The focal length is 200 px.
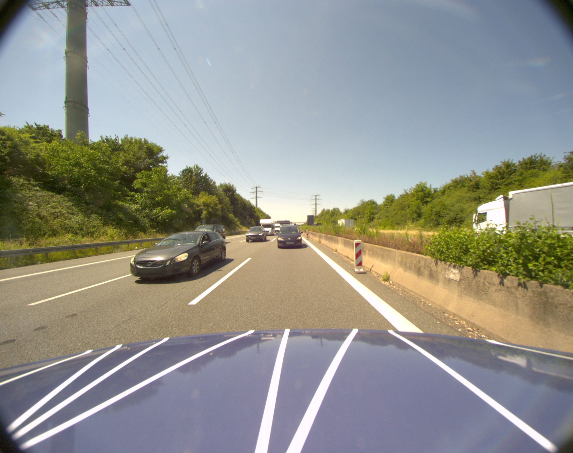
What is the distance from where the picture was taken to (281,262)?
30.6ft

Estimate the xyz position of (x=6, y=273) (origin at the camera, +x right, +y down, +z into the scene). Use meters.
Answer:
(-11.99, 1.89, 8.58)

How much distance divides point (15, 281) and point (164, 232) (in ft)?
65.1

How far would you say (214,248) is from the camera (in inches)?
323

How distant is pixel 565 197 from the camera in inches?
426

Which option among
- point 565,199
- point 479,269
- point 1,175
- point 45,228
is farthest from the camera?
point 1,175

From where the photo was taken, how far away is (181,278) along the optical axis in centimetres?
589

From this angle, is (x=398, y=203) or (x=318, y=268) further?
(x=398, y=203)

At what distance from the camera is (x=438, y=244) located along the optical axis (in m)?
4.03

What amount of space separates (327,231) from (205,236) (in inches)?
399

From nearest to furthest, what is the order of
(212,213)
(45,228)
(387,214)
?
(45,228) < (212,213) < (387,214)

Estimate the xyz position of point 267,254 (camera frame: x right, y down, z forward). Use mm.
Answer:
(-1207, 1555, 11947)

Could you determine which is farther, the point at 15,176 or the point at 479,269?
the point at 15,176

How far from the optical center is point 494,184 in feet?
93.2

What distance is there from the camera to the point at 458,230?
2952 centimetres

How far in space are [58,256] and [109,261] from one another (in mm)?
3150

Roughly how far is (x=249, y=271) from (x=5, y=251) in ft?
39.7

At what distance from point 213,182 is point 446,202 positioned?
52.1 m

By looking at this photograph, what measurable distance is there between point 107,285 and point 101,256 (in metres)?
9.83

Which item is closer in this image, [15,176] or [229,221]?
[15,176]

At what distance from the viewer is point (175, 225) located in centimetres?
2698

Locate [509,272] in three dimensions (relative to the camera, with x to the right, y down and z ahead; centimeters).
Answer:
(289, 57, 262)

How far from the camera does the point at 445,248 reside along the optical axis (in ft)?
12.6
